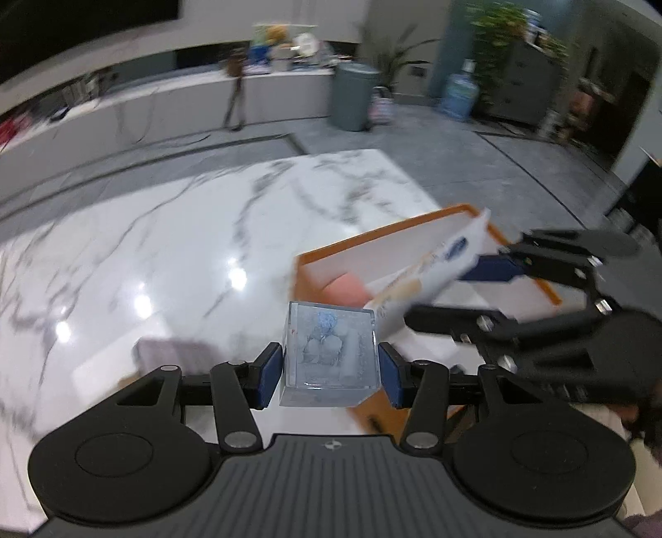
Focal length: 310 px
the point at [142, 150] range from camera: 1.4 meters
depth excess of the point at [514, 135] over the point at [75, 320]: 2.1 meters
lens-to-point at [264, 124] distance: 1.6 meters
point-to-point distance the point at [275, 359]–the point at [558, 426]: 0.1 meters
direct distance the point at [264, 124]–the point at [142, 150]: 0.7 meters
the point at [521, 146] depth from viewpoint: 2.3 meters
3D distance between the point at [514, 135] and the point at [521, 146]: 0.3 meters
